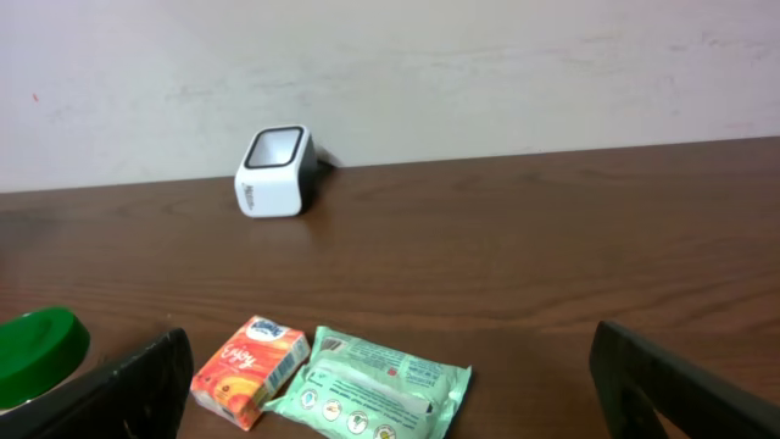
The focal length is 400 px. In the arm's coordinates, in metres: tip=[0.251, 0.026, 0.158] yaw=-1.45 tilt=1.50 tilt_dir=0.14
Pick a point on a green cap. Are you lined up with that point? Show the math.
Green cap: pixel (44, 339)
Going straight down, the gripper lands: below the image
Error right in the image ≈ -0.238 m
Error up in the image ≈ 0.115 m
Image right, in the arm's axes = (cos(yaw), sin(yaw)) = (cos(-1.45), sin(-1.45)) = (0.121, -0.993)
Image up, in the arm's axes = (-sin(yaw), cos(yaw)) = (0.993, 0.121)
Move = error right × image right + error up × image up = -0.238 × (0.121, -0.993) + 0.115 × (0.993, 0.121) = (0.085, 0.250) m
Goal = tip + move = (0.251, 0.026) + (0.085, 0.250) = (0.336, 0.276) m
Length of the move = √(0.085² + 0.250²) = 0.264 m
Lined up (within 0.02 m)? 0.264 ≥ 0.02, so no
